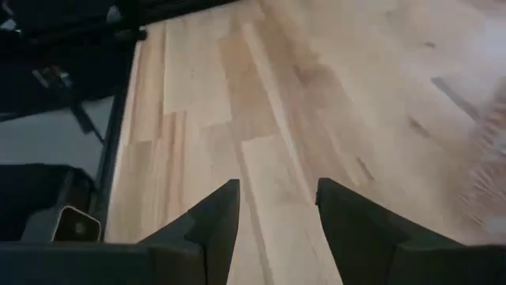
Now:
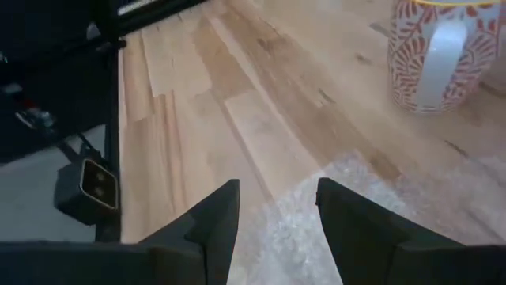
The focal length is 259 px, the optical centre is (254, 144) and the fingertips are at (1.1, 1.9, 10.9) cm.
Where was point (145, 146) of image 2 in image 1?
[143, 178]
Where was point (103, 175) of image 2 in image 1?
[85, 224]
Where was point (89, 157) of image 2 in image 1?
[70, 203]
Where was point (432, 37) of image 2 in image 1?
out of view
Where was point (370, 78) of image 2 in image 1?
[425, 158]
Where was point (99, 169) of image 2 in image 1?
[80, 217]
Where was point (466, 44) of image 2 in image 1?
out of view
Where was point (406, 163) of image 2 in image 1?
out of view
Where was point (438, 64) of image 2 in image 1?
out of view
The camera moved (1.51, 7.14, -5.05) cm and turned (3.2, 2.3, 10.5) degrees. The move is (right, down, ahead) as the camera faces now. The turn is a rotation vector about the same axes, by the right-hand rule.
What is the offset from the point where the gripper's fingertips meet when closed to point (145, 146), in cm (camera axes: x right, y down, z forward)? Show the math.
Match in image 1: (143, 178)
Lens distortion: small
Corrected for the turn = (143, 178) rotated by (-3.2, -2.3, -10.5) degrees = (139, 215)
Parallax in y = 215 - 146 = 69 px
Pixels from centre = 215 - 144 = 71 px
Depth = (focal length * move down - pixels from centre * move ahead) / parallax = (259 * 7.14 - 71 * (-5.05)) / 69 = (1849.26 - (-358.55)) / 69 = 2207.81 / 69 = 32.0 cm
Right of the camera = (x - centre x) * depth / focal length = (145 - 254) * 32.0 / 259 = -13.5 cm
Down from the camera = (y - centre y) * depth / focal length = (146 - 144) * 32.0 / 259 = 0.2 cm
Offset = (right, down, depth) - fingertips = (-13.5, 0.2, 32.0) - (1.1, 1.9, 10.9) = (-14.6, -1.7, 21.1) cm
If I closed now, would that point be between the fingertips? no
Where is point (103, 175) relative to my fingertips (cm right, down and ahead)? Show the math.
Match in image 1: (85, 224)
Lens distortion: small
Corrected for the turn = (85, 224) rotated by (-3.2, -2.3, -10.5) degrees = (86, 275)
Parallax in y = 275 - 175 = 100 px
Pixels from centre = 275 - 144 = 131 px
Depth = (focal length * move down - pixels from centre * move ahead) / parallax = (259 * 7.14 - 131 * (-5.05)) / 100 = (1849.26 - (-661.55)) / 100 = 2510.81 / 100 = 25.1 cm
Right of the camera ~ -14.8 cm
Down from the camera ~ 3.0 cm
Offset = (right, down, depth) - fingertips = (-14.8, 3.0, 25.1) - (1.1, 1.9, 10.9) = (-15.9, 1.1, 14.2) cm
If I closed now, would that point be between the fingertips? no
